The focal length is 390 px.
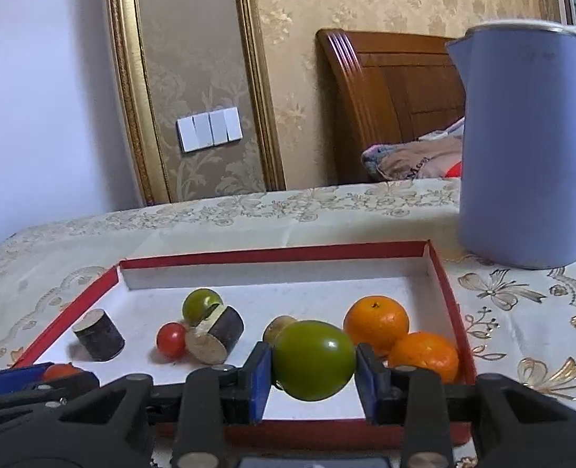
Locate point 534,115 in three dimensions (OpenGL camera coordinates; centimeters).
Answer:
(21.6, 10.9, -28.6)

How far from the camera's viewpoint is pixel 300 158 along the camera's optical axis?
1.24m

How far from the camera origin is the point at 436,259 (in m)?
0.30

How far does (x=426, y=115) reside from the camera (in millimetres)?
1355

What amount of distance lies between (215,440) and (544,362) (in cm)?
24.2

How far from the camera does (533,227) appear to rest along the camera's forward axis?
0.31 metres

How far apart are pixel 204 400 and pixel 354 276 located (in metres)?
0.28

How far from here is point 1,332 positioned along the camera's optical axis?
1.172ft

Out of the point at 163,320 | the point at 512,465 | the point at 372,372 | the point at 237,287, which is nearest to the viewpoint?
the point at 512,465

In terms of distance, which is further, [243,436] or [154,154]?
[154,154]

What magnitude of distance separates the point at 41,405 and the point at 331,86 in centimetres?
127.7

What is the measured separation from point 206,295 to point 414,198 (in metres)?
0.35

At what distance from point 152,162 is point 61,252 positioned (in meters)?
0.43

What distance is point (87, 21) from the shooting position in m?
0.85

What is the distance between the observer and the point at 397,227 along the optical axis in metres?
0.46

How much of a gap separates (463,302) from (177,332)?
22.9cm

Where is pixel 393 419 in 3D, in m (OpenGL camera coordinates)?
(0.027, -0.049, -0.092)

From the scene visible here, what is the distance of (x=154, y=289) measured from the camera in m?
0.39

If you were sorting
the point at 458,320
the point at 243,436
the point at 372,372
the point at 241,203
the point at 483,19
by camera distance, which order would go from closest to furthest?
the point at 372,372 → the point at 243,436 → the point at 458,320 → the point at 241,203 → the point at 483,19

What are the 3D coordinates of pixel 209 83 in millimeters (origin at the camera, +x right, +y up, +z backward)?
(-215, 407, -995)

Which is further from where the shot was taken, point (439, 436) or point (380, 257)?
point (380, 257)

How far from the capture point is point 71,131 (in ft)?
2.97

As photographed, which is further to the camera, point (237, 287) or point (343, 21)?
point (343, 21)
